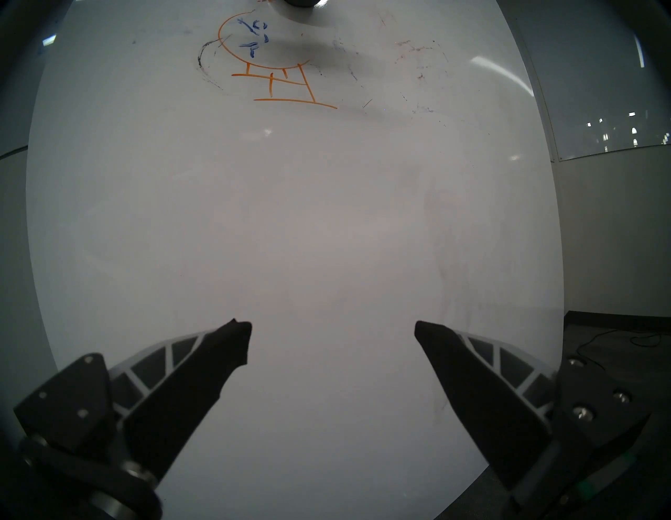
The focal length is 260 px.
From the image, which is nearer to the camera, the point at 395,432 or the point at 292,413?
the point at 292,413

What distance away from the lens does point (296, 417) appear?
27.1cm

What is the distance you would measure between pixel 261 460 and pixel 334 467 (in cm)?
10.3

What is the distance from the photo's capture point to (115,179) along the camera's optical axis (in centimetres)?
19.6

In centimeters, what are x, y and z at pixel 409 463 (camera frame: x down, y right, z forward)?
(32.2, 12.0, 35.7)

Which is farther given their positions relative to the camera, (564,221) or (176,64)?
(564,221)

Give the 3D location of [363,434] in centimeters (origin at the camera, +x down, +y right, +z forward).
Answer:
(23.4, 3.9, 31.6)

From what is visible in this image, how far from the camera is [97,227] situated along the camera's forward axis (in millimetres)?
188

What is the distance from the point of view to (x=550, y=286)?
2.215ft

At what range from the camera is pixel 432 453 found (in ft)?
1.264

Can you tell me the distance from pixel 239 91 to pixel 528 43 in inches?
92.98

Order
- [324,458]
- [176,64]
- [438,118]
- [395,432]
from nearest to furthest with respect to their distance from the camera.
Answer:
[176,64] < [324,458] < [395,432] < [438,118]

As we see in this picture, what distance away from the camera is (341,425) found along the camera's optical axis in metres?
0.300

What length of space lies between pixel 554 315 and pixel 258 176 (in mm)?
924

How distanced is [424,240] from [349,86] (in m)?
0.247

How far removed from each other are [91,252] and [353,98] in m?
0.348

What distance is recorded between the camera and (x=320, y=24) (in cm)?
30.7

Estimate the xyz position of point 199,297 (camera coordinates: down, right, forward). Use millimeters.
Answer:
(36, -126, 231)

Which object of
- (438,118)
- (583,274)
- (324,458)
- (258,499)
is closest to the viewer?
(258,499)

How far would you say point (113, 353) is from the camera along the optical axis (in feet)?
0.624

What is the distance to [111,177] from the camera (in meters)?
0.195

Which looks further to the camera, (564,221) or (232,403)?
(564,221)

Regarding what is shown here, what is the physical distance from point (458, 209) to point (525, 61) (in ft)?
6.775
